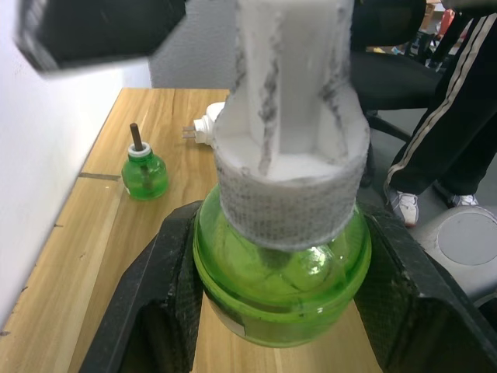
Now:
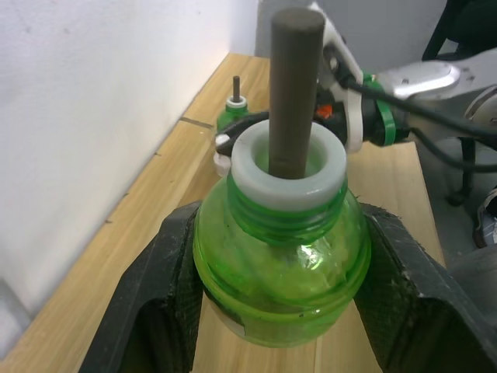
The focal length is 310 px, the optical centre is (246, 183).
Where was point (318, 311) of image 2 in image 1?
on the gripper
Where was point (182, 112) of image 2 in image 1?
[79, 168]
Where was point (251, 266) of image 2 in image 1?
moved
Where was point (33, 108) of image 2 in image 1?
out of view
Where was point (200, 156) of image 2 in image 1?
[111, 216]
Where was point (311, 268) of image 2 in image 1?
moved
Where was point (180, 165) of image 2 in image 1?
[89, 232]
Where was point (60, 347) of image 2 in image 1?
out of view
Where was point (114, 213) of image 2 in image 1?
[13, 317]
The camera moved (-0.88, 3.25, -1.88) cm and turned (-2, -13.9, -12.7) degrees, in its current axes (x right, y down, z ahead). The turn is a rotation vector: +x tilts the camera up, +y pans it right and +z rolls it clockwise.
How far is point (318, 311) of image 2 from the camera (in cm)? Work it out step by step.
In image 1: it moves with the camera, so can't triangulate
Estimated depth ≈ 6.5 cm
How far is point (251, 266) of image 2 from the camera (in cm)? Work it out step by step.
In image 1: it moved, so can't triangulate
Estimated depth ≈ 6.3 cm
